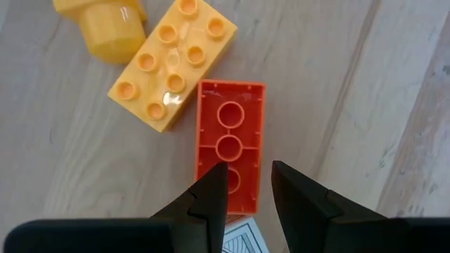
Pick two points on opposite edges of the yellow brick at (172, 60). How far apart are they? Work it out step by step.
Physical span ≈ 3.1 cm
Endpoints: (145, 40), (200, 80)
Span in the image = √((200 - 145)² + (80 - 40)²) = 68 px
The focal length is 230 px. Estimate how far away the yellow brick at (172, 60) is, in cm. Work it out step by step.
Depth = focal length · physical span / span in the image = 230 · 3.1 / 68 = 10.5 cm
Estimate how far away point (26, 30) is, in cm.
12.0
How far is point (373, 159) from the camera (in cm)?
13.8
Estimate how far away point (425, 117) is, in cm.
13.9
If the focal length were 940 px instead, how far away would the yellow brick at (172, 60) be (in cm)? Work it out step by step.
Depth = focal length · physical span / span in the image = 940 · 3.1 / 68 = 42.9 cm
